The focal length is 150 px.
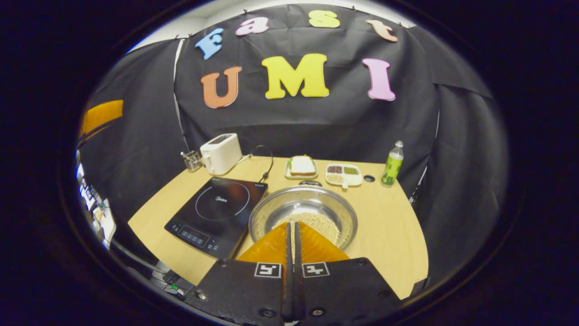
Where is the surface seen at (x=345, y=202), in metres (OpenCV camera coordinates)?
(0.158, 0.117, 0.383)

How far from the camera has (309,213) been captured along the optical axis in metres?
0.421

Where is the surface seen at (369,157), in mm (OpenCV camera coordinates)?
(485, -64, 799)

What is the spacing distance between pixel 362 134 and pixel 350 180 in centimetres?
36.9

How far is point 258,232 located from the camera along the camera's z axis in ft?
1.084

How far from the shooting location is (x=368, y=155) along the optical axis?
79.3 centimetres

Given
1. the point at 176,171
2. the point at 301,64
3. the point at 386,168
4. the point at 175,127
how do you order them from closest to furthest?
the point at 386,168 → the point at 301,64 → the point at 175,127 → the point at 176,171

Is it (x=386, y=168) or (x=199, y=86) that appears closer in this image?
(x=386, y=168)

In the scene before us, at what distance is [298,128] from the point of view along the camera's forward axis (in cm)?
80.4

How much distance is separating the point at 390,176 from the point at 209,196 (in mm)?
682

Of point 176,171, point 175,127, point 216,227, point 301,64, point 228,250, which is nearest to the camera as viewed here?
point 228,250

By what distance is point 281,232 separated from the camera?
120 millimetres

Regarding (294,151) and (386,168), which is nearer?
(386,168)

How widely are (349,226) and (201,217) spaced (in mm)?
425

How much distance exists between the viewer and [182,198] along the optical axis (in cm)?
48.5

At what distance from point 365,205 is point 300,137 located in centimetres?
55.7

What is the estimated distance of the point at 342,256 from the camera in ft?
0.264

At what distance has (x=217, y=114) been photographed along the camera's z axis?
757 millimetres

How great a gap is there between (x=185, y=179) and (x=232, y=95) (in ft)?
1.981

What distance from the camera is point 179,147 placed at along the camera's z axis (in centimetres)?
77.7

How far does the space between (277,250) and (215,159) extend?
0.616 metres

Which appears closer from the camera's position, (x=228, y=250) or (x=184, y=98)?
(x=228, y=250)

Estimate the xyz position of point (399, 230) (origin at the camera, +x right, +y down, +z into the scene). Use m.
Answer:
(0.340, 0.227, 0.315)
